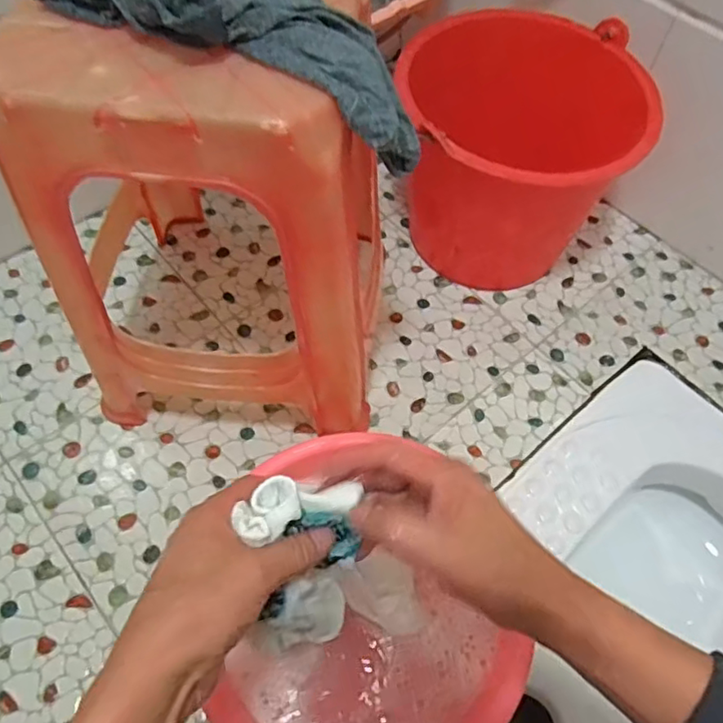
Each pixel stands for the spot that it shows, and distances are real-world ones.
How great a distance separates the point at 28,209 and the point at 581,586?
1.525ft

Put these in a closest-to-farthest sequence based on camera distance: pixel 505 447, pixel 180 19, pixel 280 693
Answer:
pixel 180 19
pixel 280 693
pixel 505 447

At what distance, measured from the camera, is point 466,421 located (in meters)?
0.76

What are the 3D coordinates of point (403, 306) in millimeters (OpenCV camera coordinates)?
(60, -77, 834)

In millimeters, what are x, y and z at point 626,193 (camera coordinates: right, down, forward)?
(404, -257, 902)

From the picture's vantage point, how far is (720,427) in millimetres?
764

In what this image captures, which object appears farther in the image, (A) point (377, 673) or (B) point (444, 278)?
(B) point (444, 278)

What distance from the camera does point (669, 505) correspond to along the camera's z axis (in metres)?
0.82

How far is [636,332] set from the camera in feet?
2.72

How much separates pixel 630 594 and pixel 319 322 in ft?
2.05

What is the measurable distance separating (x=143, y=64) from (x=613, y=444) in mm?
648

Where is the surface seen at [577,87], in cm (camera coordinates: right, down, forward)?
(28.6, -36.3, 78.2)

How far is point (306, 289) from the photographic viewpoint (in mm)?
506

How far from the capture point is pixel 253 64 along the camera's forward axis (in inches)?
15.66

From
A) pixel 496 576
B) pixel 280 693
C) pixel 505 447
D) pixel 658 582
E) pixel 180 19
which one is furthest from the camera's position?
pixel 658 582

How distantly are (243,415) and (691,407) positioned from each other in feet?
1.90

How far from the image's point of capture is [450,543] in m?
0.32

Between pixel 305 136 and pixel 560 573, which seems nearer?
pixel 560 573

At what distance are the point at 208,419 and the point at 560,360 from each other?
0.47 m

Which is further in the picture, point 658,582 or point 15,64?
point 658,582

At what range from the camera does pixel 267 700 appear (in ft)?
1.78

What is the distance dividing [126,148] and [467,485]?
0.31m

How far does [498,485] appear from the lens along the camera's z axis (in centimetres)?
71.8
